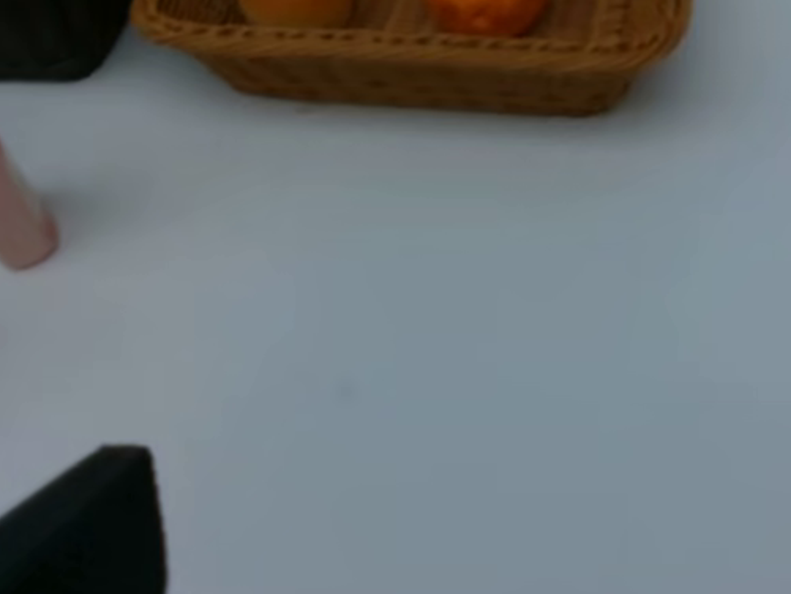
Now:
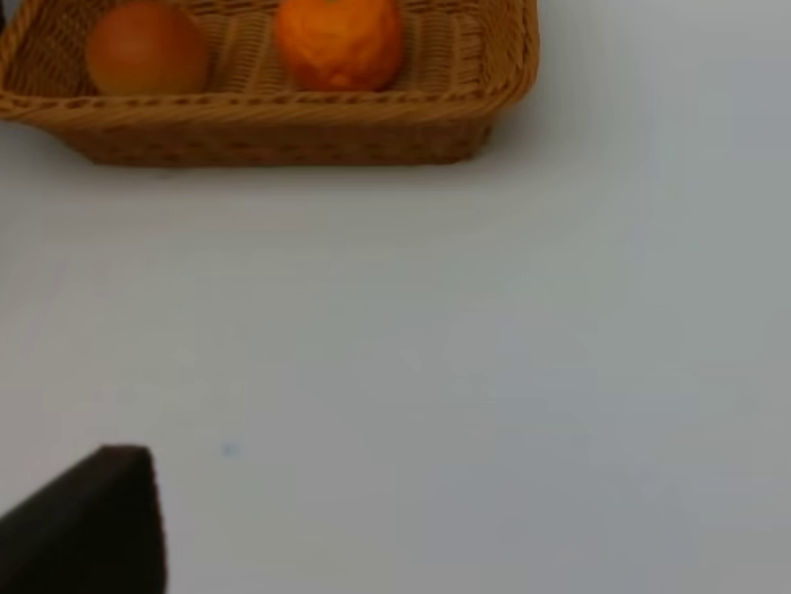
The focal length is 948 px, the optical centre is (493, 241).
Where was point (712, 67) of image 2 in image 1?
out of view
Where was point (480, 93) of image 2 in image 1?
[626, 47]
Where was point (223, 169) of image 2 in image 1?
[359, 106]
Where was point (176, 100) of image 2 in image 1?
[321, 34]
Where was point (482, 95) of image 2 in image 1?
[627, 48]
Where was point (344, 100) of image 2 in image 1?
[486, 45]
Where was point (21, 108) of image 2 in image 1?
[172, 32]
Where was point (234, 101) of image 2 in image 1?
[377, 39]
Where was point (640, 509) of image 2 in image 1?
[757, 497]
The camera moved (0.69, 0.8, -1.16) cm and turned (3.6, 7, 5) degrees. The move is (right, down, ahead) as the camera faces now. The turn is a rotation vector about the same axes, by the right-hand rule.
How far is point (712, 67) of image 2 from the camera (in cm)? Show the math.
Same point in image 1: out of view, so can't triangulate
Estimated depth ~ 61.3 cm
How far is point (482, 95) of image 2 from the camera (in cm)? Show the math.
Same point in image 1: (627, 48)
Lens distortion: small
Corrected for the turn = (627, 48) rotated by (-3.6, -7, -5) degrees = (495, 105)
Parallax in x = 495 - 482 = 13 px
Pixels from centre = 495 - 493 = 2 px
Depth = (focal length * move right - pixels from centre * move ahead) / parallax = (948 * 0.69 - 2 * (-1.16)) / 13 = (654.12 - (-2.32)) / 13 = 656.44 / 13 = 50.5 cm
